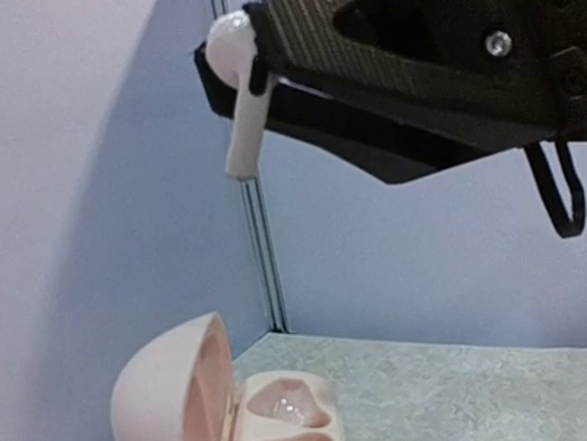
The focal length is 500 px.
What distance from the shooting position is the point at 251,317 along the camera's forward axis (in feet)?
3.382

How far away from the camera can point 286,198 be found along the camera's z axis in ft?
3.371

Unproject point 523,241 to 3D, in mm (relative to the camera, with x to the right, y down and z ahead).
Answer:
(394, 30, 794)

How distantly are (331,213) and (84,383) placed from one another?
0.558m

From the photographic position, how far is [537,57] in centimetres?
11.3

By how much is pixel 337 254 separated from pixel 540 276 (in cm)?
39.9

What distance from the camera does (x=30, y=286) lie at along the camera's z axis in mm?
609

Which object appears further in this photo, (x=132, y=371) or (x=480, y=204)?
(x=480, y=204)

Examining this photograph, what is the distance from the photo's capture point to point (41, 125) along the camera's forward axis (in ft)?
2.093

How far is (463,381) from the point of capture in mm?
714

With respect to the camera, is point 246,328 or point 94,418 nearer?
point 94,418

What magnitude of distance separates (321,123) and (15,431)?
2.162 feet

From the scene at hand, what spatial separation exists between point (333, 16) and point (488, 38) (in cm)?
4.6

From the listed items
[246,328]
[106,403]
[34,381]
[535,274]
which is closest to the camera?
[34,381]

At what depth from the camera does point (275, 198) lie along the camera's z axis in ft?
3.416

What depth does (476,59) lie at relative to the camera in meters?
0.114

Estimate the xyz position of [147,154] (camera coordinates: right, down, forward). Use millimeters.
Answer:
(-246, -113, 813)

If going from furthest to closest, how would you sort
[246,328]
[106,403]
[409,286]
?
[246,328], [409,286], [106,403]

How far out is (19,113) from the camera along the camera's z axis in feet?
1.989

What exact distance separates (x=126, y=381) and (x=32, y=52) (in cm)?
70.0

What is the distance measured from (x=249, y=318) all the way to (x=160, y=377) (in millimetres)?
975

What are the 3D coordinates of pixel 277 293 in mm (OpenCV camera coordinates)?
(-35, 161, 1091)

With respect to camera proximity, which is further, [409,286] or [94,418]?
[409,286]
